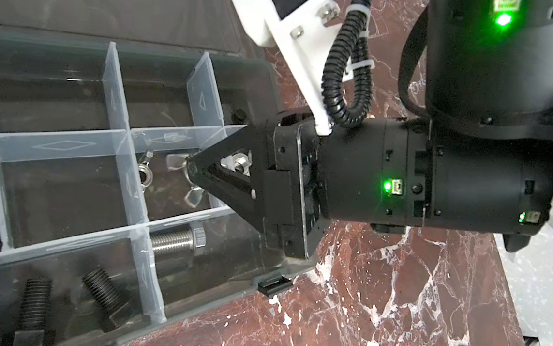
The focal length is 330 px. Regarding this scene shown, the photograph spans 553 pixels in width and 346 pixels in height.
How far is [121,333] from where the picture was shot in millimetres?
215

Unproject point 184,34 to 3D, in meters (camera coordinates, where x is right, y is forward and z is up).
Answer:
(-0.094, 0.341, 0.132)

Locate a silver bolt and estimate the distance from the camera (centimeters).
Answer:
(177, 238), 27.0 centimeters

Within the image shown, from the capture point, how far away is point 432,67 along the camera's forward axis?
0.431 ft

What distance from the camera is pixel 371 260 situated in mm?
417

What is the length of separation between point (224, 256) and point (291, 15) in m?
0.21

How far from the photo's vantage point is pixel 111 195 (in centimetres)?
26.6

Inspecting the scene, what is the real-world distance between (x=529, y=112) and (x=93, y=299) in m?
0.28

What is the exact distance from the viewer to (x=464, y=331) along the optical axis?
0.49 meters

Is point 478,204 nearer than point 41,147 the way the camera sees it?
Yes

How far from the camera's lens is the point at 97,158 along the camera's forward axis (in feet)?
0.88

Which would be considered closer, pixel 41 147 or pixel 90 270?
pixel 41 147

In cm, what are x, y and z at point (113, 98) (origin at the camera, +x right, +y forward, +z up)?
(-12.4, 25.5, 5.3)

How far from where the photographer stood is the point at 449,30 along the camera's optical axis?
114 mm

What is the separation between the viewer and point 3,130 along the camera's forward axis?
0.24 meters

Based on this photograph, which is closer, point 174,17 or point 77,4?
point 77,4

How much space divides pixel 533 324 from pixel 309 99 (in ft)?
2.45

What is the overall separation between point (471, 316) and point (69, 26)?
64.0 centimetres
